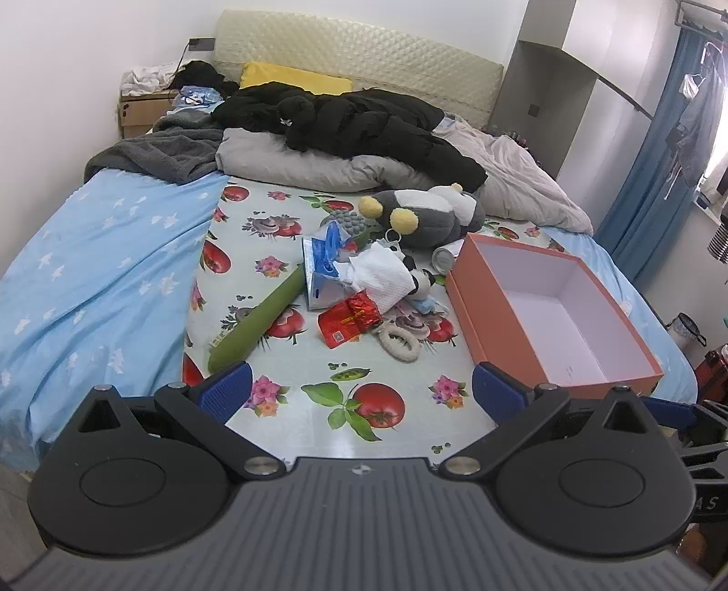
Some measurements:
d(the empty orange box near (496, 318), the spot at (587, 182)) ... 223.8 cm
d(the blue star sheet near (91, 273), the long green plush cucumber near (260, 316)) ... 33.4 cm
d(the big grey plush near (426, 218), the red foil packet near (348, 318)) ... 27.4 cm
d(the spot at (237, 139), the blue tissue pack near (321, 268)) ... 60.7 cm
d(the spot at (267, 428), the spot at (381, 421)) ... 14.2 cm
d(the spot at (405, 288), the spot at (562, 77)) ... 233.1 cm
